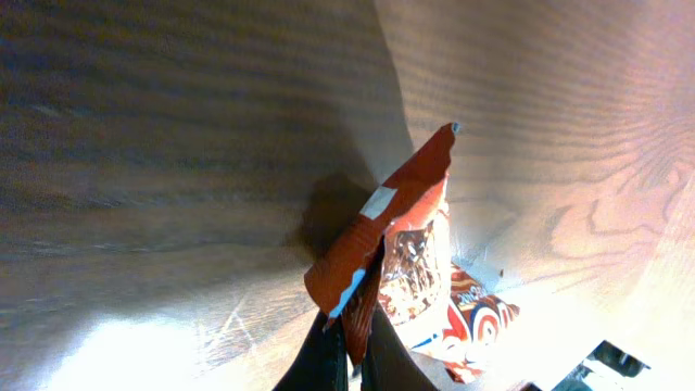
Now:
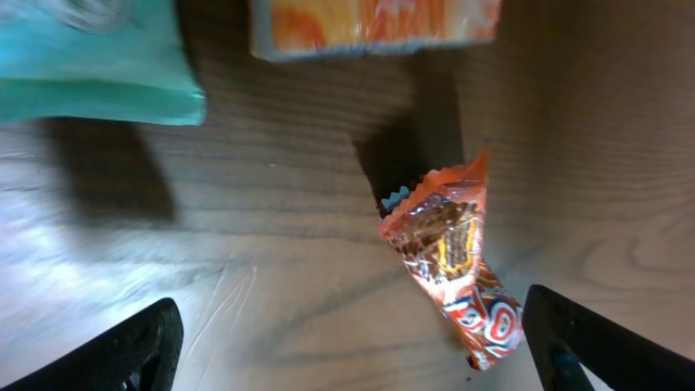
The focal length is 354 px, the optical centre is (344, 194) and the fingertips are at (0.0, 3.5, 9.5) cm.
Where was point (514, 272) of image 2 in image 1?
[483, 254]
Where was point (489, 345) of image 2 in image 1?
[471, 363]
